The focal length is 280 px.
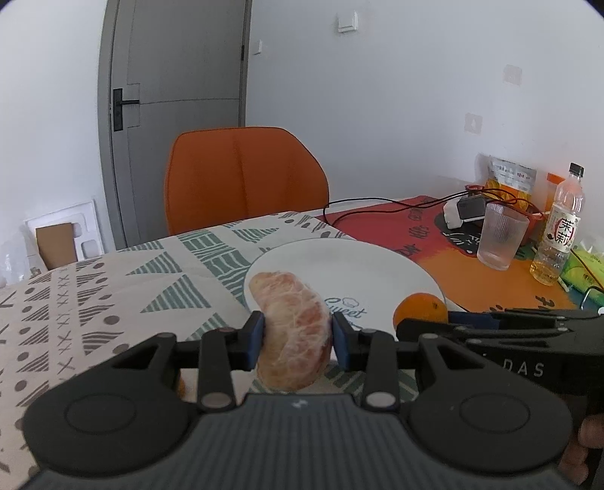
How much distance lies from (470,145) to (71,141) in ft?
5.62

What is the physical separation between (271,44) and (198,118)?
59.0cm

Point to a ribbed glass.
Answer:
[500,236]

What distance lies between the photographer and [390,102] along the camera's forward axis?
81.3 centimetres

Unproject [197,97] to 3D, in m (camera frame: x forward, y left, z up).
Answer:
(1.348, 0.578, 0.876)

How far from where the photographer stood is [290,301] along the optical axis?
0.14 m

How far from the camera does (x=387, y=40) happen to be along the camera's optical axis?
72.5 cm

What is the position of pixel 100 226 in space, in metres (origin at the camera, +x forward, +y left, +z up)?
(1.280, 1.110, 0.138)

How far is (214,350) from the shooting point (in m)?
0.08

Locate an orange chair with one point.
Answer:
(242,177)

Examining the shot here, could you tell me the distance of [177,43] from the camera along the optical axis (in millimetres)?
1117

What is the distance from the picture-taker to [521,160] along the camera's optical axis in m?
0.53

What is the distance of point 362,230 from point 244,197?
0.38 meters

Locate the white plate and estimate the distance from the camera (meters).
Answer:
(362,259), 0.345 meters

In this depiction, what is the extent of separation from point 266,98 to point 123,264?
4.362 ft

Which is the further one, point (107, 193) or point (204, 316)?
point (107, 193)

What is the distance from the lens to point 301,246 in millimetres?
345

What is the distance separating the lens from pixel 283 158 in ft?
2.56

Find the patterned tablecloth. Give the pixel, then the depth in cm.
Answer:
[113,290], 28.9 cm

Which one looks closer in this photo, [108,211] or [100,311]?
[100,311]

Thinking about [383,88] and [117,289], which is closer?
[117,289]

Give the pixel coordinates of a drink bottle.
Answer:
(560,230)
